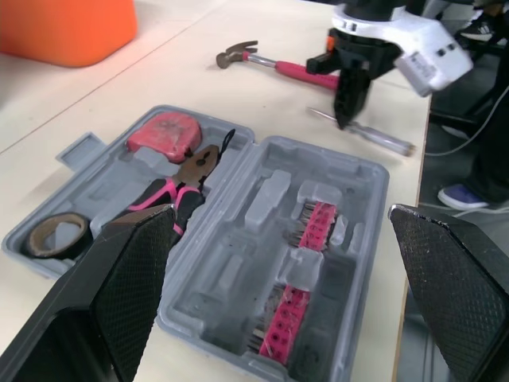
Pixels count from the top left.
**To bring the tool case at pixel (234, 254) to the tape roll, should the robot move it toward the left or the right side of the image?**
Left.

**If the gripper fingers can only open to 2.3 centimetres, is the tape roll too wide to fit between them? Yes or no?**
Yes.

